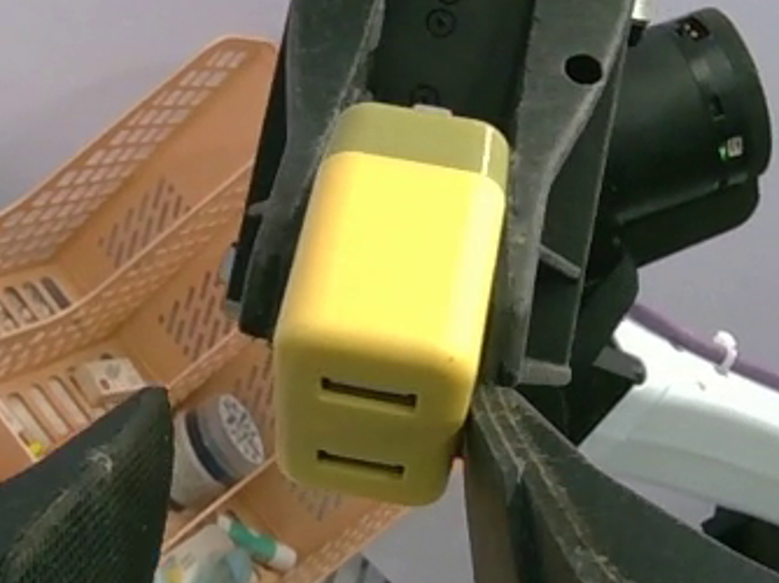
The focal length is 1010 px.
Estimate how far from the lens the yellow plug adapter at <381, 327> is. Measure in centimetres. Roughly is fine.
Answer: The yellow plug adapter at <381, 327> sits 13 cm from the camera.
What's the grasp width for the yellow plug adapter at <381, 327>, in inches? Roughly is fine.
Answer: The real width of the yellow plug adapter at <381, 327> is roughly 1 in.
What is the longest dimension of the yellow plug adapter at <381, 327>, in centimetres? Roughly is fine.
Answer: Tip to tip, the yellow plug adapter at <381, 327> measures about 6 cm.
